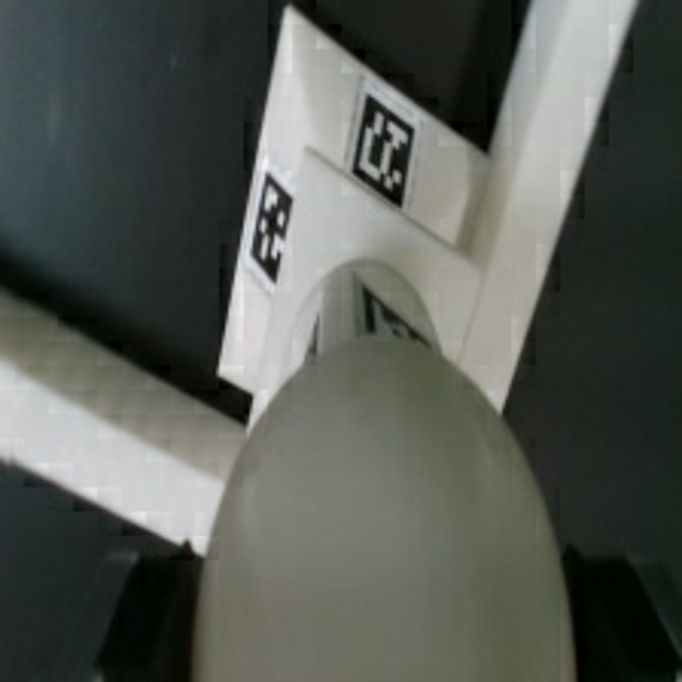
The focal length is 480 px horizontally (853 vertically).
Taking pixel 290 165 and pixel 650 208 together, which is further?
pixel 650 208

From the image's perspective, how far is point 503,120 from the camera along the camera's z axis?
183 millimetres

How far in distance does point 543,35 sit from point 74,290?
0.185 m

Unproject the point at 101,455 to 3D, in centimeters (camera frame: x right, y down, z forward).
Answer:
(-8.9, 2.4, 17.5)

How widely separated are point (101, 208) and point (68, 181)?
1.3cm

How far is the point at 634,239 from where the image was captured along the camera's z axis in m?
0.203

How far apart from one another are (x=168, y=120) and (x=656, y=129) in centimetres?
19.2

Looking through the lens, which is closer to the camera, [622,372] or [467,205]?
[467,205]

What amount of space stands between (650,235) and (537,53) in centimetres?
7.8

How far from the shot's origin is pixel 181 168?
18.7 cm

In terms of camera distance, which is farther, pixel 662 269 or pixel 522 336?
pixel 662 269

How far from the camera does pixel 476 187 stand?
0.183 meters

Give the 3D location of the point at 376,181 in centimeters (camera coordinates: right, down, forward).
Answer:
(1.1, -3.1, 17.1)

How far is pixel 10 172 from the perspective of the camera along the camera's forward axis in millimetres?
183

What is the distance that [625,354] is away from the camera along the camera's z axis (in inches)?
8.40

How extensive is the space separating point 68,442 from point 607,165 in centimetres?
21.5

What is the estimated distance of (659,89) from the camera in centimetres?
19.1

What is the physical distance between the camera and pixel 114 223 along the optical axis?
0.189 m

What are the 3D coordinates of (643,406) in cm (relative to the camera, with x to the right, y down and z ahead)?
(13.5, 1.8, 21.9)

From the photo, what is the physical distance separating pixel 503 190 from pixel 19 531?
0.220m

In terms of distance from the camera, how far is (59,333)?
19.1 cm
